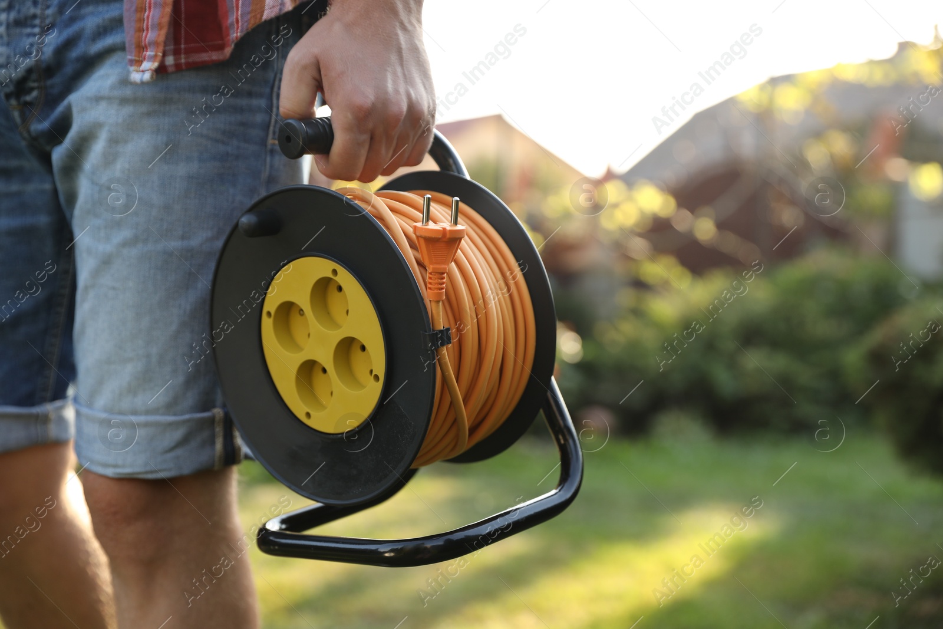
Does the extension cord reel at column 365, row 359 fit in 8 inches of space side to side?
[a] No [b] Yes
[a] No
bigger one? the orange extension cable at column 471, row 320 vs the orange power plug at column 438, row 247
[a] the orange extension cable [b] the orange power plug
[a] the orange extension cable
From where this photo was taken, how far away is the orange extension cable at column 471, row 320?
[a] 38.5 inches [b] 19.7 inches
[a] 38.5 inches
